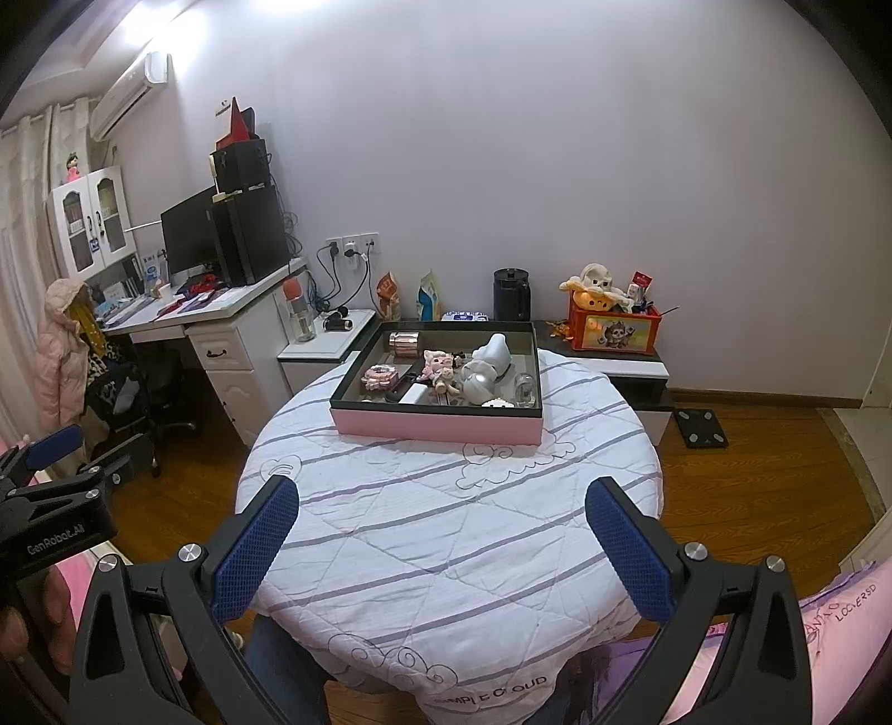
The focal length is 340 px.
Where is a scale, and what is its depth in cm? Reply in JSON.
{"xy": [699, 426], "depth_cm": 126.7}
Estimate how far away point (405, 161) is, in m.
1.110
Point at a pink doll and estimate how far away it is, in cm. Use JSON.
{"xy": [438, 367], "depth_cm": 50.7}
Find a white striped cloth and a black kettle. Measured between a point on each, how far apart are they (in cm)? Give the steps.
White striped cloth: pixel (446, 529), depth ≈ 34.1 cm
Black kettle: pixel (510, 295), depth ≈ 119.9 cm
Gap in the image plane ≈ 53.3 cm
Depth gap = 119.9 − 34.1 = 85.8 cm
Straight-line distance = √(gap in the image plane² + depth gap²) = √(53.3² + 85.8²) = 101.0 cm
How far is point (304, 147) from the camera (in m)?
1.109
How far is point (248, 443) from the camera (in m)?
1.437
